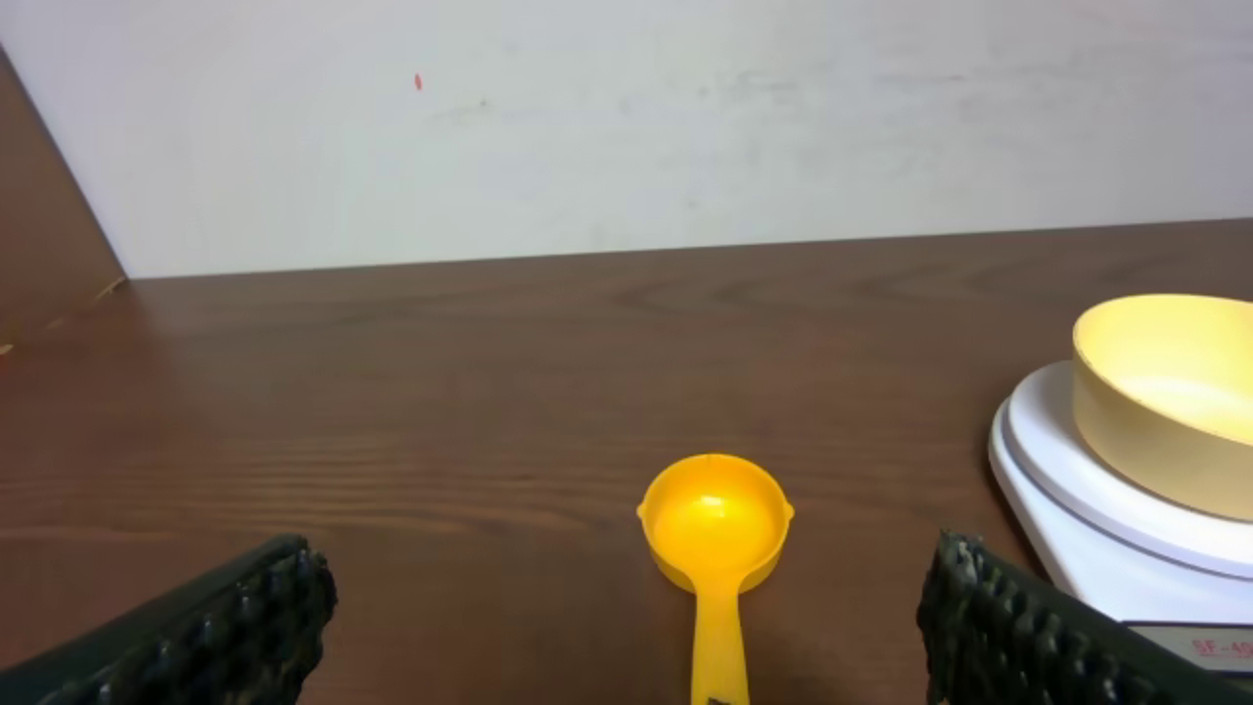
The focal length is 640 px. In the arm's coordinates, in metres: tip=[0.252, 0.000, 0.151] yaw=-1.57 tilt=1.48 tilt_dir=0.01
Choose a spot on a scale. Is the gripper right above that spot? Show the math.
Scale: at (1150, 559)
Spot straight below the gripper: below the image
Offset right in the image ≈ 0.199 m
Offset up in the image ≈ 0.111 m
Image right, in the arm's axes = (cos(yaw), sin(yaw)) = (cos(-1.57), sin(-1.57)) = (0.001, -1.000)
Image up, in the arm's axes = (-sin(yaw), cos(yaw)) = (1.000, 0.001)
Move = offset right × image right + offset up × image up = 0.199 × (0.001, -1.000) + 0.111 × (1.000, 0.001) = (0.111, -0.199) m
Goal = tip + move = (0.252, 0.000) + (0.111, -0.199) = (0.363, -0.199) m
Distance to move = √(0.111² + (-0.199)²) = 0.228 m
Lined up (within 0.02 m)? 0.228 ≥ 0.02, so no
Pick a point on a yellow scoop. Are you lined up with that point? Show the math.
Yellow scoop: at (715, 512)
Spot straight below the gripper: below the image
Offset right in the image ≈ 0.030 m
Offset up in the image ≈ 0.161 m
Image right, in the arm's axes = (cos(yaw), sin(yaw)) = (cos(-1.57), sin(-1.57)) = (0.001, -1.000)
Image up, in the arm's axes = (-sin(yaw), cos(yaw)) = (1.000, 0.001)
Move = offset right × image right + offset up × image up = 0.030 × (0.001, -1.000) + 0.161 × (1.000, 0.001) = (0.161, -0.030) m
Goal = tip + move = (0.252, 0.000) + (0.161, -0.030) = (0.413, -0.030) m
Distance to move = √(0.161² + (-0.030)²) = 0.164 m
Lined up (within 0.02 m)? 0.164 ≥ 0.02, so no
